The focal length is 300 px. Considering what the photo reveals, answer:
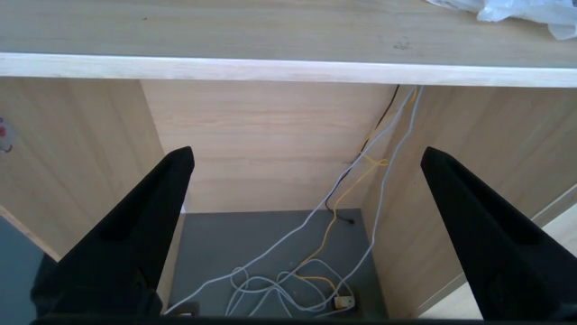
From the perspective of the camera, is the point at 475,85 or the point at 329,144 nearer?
the point at 475,85

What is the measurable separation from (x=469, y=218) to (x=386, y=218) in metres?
0.945

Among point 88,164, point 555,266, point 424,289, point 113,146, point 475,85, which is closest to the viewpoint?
point 555,266

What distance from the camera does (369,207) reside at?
112.8 cm

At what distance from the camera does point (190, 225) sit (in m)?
1.147

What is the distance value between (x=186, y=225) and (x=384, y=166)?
75.8 centimetres

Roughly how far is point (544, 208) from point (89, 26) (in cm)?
62.8

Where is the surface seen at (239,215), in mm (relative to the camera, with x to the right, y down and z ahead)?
(-198, 181, 1181)

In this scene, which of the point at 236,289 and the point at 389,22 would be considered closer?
the point at 389,22

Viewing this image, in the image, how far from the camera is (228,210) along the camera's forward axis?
117.2 centimetres

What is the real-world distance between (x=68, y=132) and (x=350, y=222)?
3.165 feet

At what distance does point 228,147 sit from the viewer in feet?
3.032

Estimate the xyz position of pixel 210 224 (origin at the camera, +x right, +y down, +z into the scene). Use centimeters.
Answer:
(-30.5, 21.2, 115.4)

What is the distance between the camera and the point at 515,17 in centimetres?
30.0

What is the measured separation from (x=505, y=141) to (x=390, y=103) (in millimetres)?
358

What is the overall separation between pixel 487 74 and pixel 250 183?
0.897 meters

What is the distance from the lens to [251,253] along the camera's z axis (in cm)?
109.3

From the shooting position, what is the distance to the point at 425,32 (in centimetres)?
26.2

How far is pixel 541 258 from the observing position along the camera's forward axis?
0.254ft

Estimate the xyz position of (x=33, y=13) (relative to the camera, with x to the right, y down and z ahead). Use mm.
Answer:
(-195, -118, 228)

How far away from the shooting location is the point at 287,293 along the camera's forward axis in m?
1.015

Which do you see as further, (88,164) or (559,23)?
(88,164)

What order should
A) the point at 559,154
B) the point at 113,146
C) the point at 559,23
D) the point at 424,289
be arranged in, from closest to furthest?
the point at 559,23 < the point at 559,154 < the point at 113,146 < the point at 424,289
